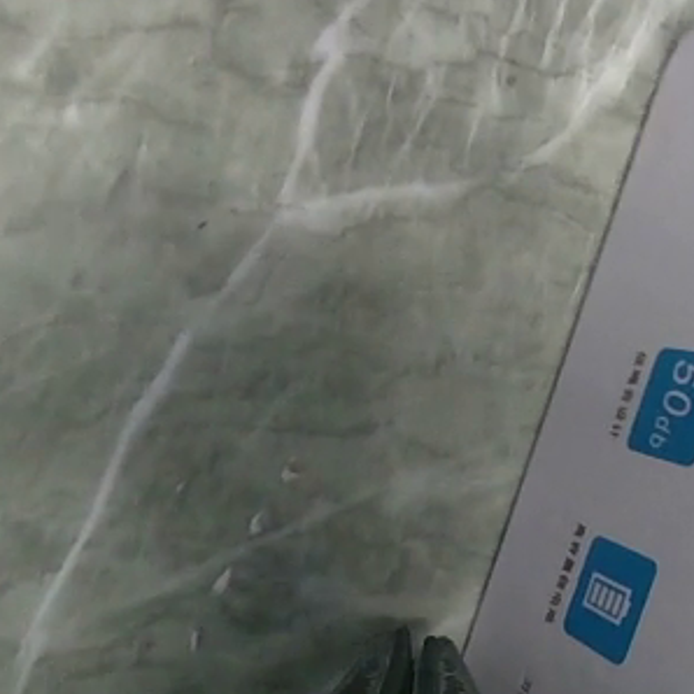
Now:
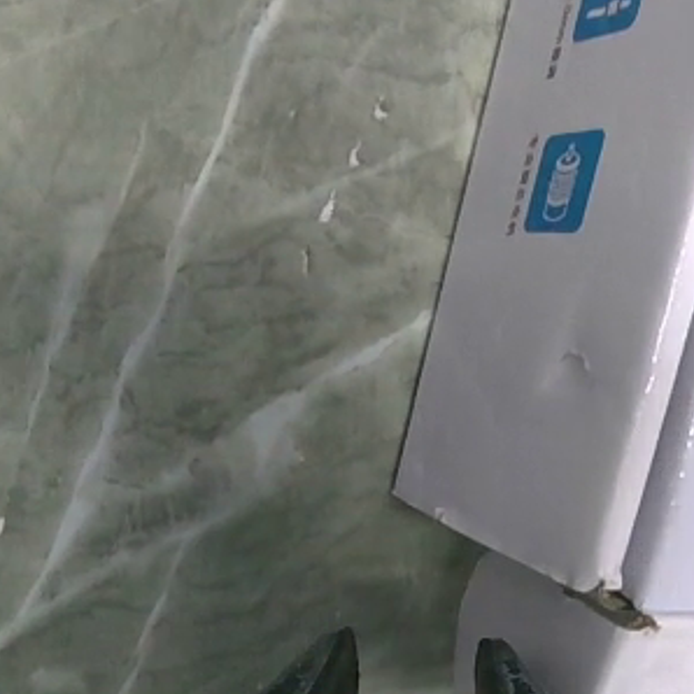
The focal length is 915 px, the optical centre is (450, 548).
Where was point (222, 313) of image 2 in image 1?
out of view
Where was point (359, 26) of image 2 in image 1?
[266, 387]
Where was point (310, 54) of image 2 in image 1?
[205, 423]
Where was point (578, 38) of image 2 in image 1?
moved
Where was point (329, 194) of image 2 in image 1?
[225, 565]
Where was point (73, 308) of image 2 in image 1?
out of view
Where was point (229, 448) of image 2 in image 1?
out of view
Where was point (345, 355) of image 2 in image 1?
out of view
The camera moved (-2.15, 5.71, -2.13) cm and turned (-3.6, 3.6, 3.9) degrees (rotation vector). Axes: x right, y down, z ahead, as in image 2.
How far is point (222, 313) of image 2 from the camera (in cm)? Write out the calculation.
In image 1: out of view, so can't triangulate
Depth ≈ 15.2 cm
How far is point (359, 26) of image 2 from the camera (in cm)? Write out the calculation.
In image 1: (266, 387)
Lens distortion: small
With the camera's turn undone = (266, 387) rotated by (3.6, -3.6, -3.9) degrees = (190, 339)
Shift in y = 339 - 26 = 313 px
Pixels from centre = 339 - 548 = -209 px
Depth = (focal length · move down - pixels from centre · move ahead) / shift = (915 · 5.71 - (-209) · (-2.13)) / 313 = (5224.65 - 445.17) / 313 = 4779.48 / 313 = 15.3 cm
